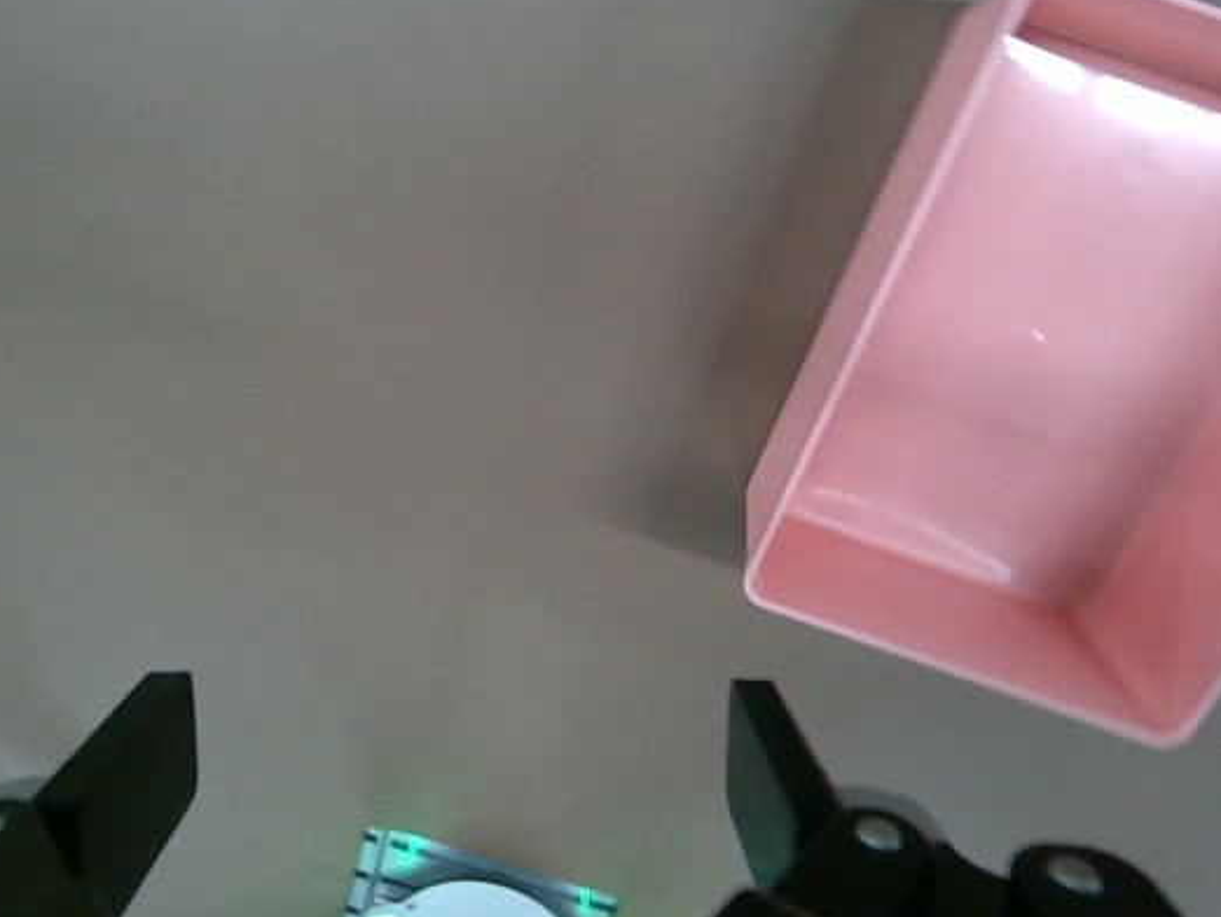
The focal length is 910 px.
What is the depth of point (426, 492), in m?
0.580
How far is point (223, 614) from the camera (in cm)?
63.2
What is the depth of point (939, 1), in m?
0.454
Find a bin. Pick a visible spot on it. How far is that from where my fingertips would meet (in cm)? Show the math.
Where the fingertips would meet: at (470, 695), depth ≈ 16.4 cm
Bin: at (873, 433), depth ≈ 53.0 cm
Ahead = object depth - fingertip depth = 53.0 - 16.4 = 36.6 cm
Right of the fingertips ≈ 21.2 cm
Down from the fingertips ≈ -2.0 cm
Total distance = √(ahead² + right² + down²) = √(36.6² + 21.2² + (-2.0)²) = 42.3 cm
